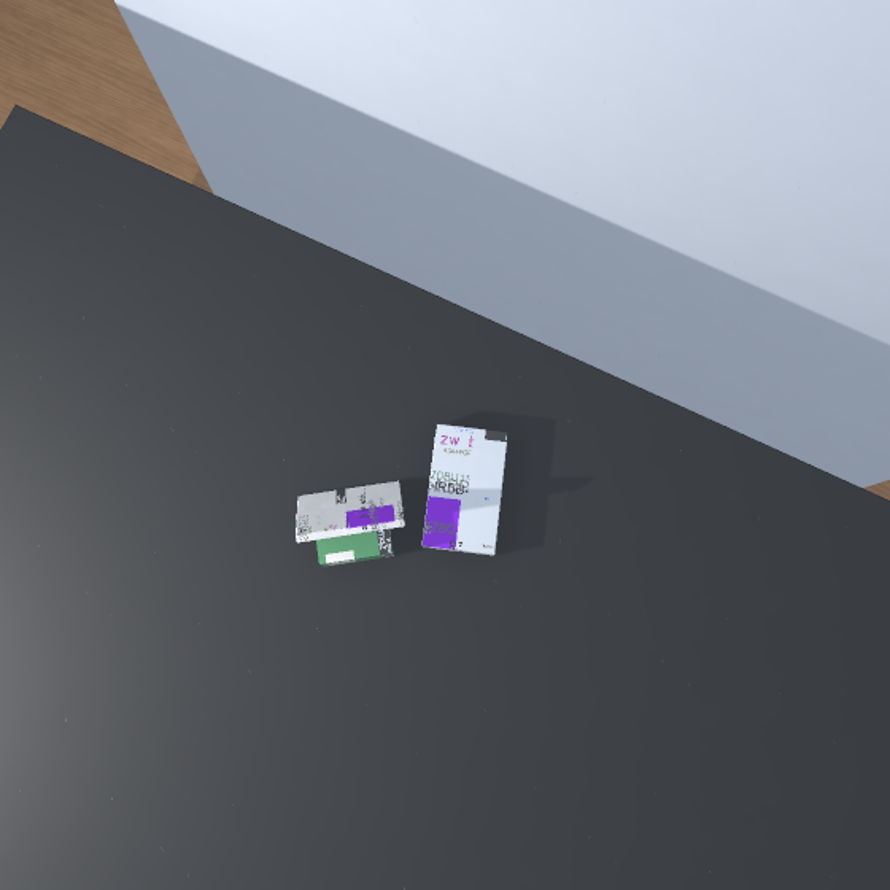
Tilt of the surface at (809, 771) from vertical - 90 degrees
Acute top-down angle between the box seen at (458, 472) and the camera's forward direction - 4 degrees
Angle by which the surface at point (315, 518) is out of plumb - 38 degrees
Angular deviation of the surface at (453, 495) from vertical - 90 degrees
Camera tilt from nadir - 10 degrees
